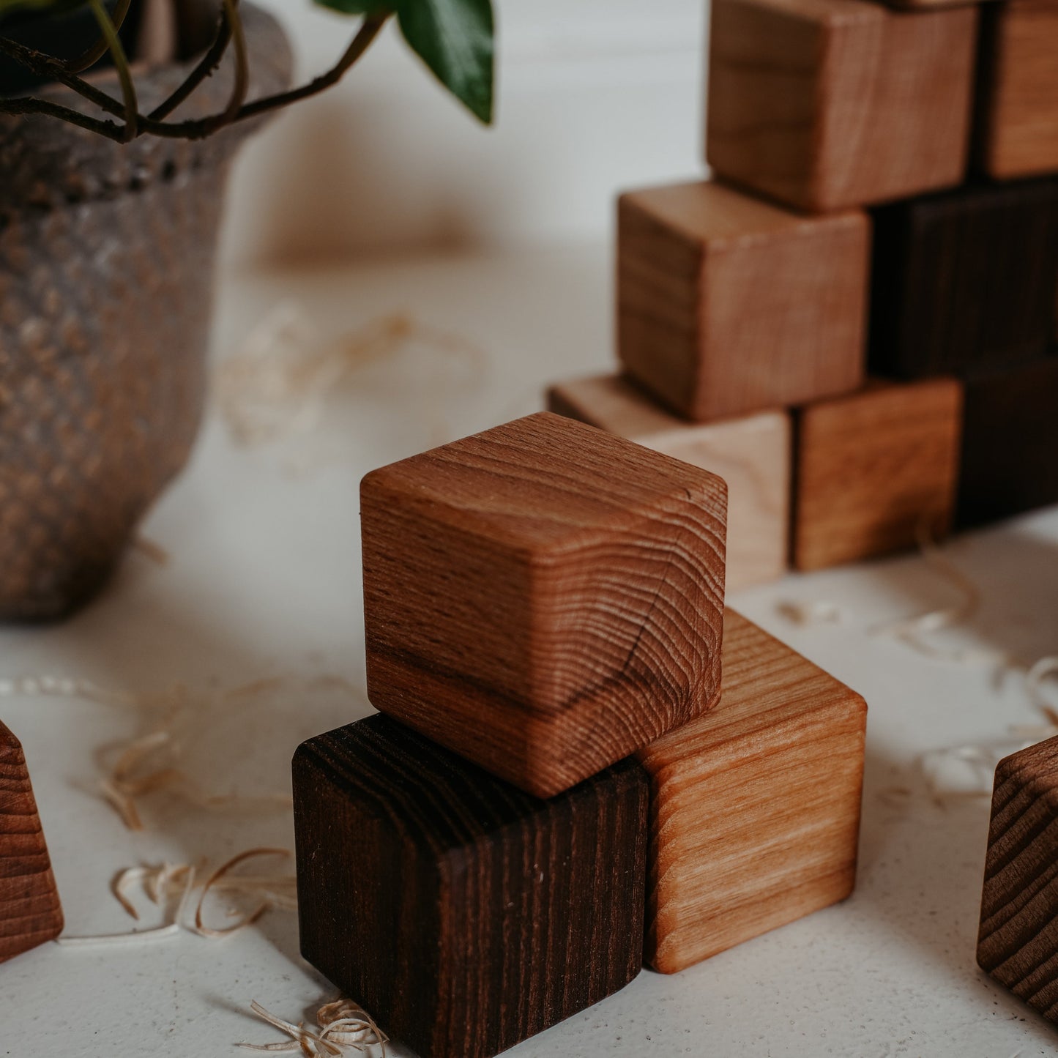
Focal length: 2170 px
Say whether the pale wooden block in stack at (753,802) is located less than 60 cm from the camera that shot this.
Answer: Yes.
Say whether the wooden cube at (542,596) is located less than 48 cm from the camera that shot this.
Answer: Yes.
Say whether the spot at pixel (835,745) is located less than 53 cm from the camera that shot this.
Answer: Yes.
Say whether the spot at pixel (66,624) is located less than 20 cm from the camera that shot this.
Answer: No.
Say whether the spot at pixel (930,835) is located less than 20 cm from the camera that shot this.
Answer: No.
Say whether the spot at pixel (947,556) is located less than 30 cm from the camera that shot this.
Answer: No.
